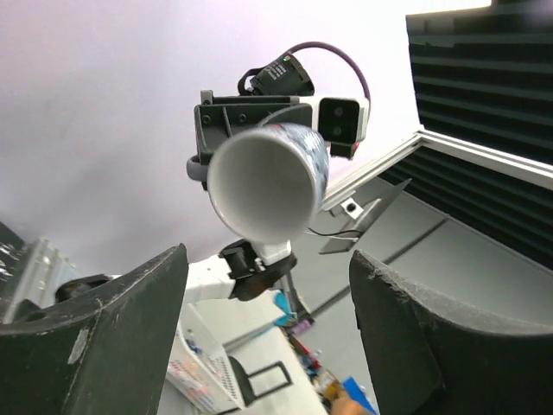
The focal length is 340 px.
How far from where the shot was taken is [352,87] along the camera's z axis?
77.3cm

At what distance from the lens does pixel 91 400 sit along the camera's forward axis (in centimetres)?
7.4

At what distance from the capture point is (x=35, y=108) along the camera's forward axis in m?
0.606

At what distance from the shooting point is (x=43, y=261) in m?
0.652

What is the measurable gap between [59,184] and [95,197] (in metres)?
0.071

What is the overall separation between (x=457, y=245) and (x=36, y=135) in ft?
8.236

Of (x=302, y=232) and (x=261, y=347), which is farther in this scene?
(x=261, y=347)

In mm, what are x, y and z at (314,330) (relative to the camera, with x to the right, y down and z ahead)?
(289, 786, 2196)

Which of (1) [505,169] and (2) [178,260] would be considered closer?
(2) [178,260]

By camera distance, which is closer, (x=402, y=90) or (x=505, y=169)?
(x=505, y=169)

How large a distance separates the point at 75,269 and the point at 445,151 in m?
0.910

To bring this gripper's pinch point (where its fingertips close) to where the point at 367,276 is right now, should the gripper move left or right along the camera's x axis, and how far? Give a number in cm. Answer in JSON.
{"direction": "right", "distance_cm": 3.5}

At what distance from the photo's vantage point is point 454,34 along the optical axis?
6.175ft

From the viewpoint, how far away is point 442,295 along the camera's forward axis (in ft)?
0.298

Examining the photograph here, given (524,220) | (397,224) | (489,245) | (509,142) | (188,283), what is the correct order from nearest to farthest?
(188,283) → (509,142) → (524,220) → (489,245) → (397,224)

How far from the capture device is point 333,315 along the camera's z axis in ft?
7.364

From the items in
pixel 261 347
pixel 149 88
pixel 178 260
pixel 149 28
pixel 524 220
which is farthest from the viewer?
pixel 524 220

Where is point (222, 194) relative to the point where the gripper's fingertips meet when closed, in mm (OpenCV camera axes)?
(-27, -28, 58)

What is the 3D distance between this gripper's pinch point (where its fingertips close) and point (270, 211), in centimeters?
6.3

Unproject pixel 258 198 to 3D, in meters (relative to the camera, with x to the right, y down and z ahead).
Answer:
(-0.007, -0.007, 0.212)

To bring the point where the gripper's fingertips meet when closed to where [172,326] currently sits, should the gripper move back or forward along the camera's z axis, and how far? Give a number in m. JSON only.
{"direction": "back", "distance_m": 0.022}

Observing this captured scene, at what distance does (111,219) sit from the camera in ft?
2.443

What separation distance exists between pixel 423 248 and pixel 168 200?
214.3cm

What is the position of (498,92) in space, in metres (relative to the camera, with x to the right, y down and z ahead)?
(1.197, -0.613, 1.758)

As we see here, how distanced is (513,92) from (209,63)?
169.6cm

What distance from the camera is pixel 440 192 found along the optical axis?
2.582 meters

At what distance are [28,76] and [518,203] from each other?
95.81 inches
